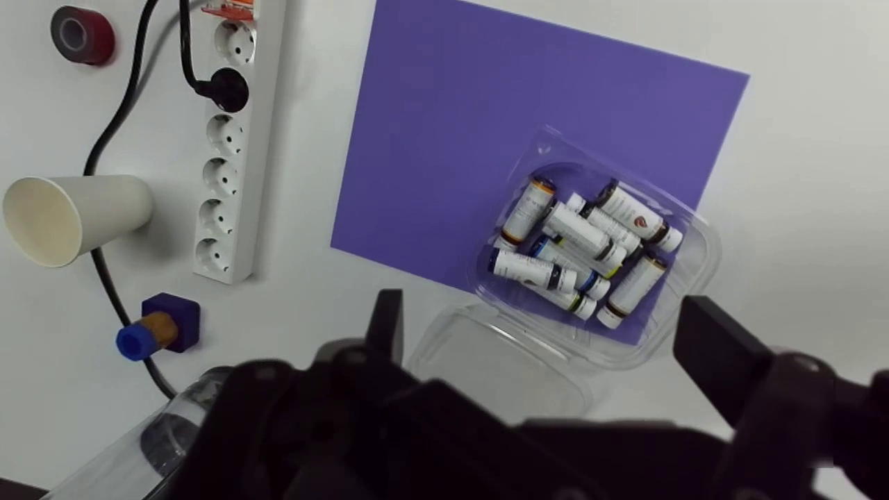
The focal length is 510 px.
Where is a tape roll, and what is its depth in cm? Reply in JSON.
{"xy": [97, 39], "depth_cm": 50.1}
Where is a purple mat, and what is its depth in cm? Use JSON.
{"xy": [430, 138], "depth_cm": 48.7}
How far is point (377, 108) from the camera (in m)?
0.489
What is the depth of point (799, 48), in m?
0.410
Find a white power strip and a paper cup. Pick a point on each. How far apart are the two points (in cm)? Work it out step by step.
White power strip: at (261, 153), depth ~ 51.4 cm
Paper cup: at (114, 208), depth ~ 51.2 cm
Difference across the image ~ 15.7 cm
Depth difference = 51.4 - 51.2 = 0.2 cm
Total distance = sqrt(difference across the image**2 + depth difference**2) = sqrt(15.7**2 + 0.2**2) = 15.7 cm
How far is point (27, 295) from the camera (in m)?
0.641
